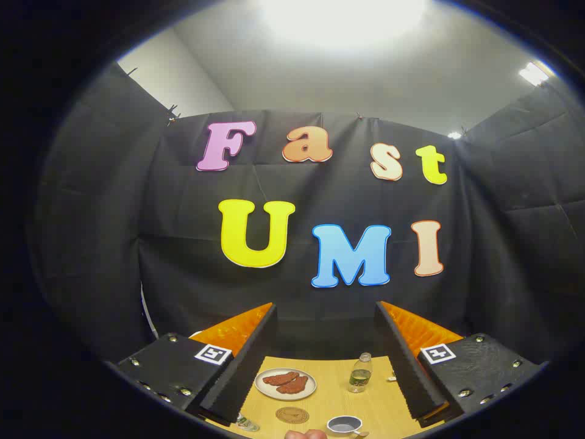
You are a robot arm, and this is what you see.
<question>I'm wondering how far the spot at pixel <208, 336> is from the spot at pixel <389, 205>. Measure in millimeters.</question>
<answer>Around 889 mm</answer>
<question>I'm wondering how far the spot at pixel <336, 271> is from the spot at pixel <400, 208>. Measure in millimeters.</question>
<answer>Around 441 mm</answer>
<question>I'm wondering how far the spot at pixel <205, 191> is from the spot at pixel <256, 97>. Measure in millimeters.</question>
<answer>Around 1648 mm</answer>
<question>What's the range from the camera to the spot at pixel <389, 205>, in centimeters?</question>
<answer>Around 82 cm</answer>
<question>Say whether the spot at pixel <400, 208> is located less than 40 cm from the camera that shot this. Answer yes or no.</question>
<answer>No</answer>
